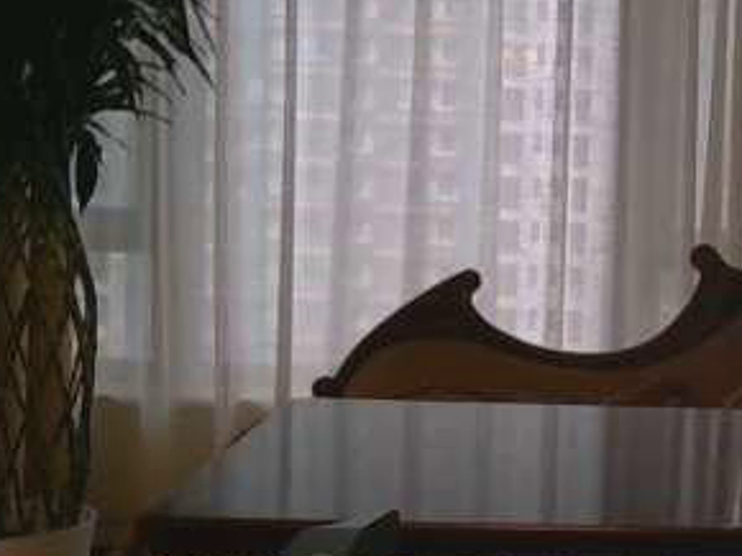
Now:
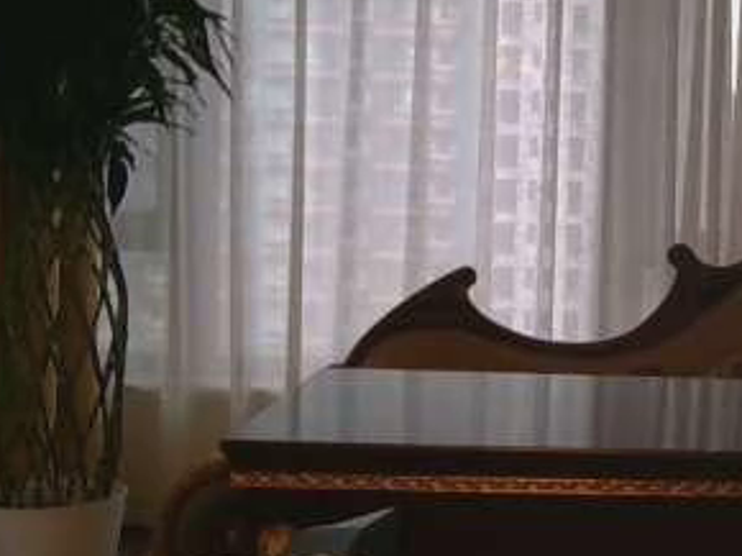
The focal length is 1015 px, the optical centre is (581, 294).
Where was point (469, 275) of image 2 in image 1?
[473, 279]
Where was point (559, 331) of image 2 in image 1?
[568, 335]
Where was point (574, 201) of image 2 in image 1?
[581, 199]
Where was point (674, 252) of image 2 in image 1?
[697, 253]
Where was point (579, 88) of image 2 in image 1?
[589, 79]
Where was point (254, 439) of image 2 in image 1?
[184, 509]
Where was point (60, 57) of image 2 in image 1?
[18, 37]
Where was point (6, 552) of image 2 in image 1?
out of view
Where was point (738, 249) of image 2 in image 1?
out of view
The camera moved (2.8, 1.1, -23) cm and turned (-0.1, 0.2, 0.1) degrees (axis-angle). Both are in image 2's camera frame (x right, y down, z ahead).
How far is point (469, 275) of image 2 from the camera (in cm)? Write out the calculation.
Same point in image 1: (473, 279)
Lens distortion: small
With the camera's turn undone = (473, 279) rotated by (0.1, -0.2, -0.1) degrees = (469, 277)
Shift in y = 277 - 275 = 2 px, too small to triangulate
Depth by eye ≈ 251.9 cm
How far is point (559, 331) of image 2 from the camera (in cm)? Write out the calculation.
Same point in image 1: (568, 335)
Lens distortion: small
With the camera's turn undone = (568, 335) rotated by (0.1, -0.2, -0.1) degrees = (565, 333)
Shift in x = 565 - 559 = 6 px, too small to triangulate
Depth by eye ≈ 315.7 cm
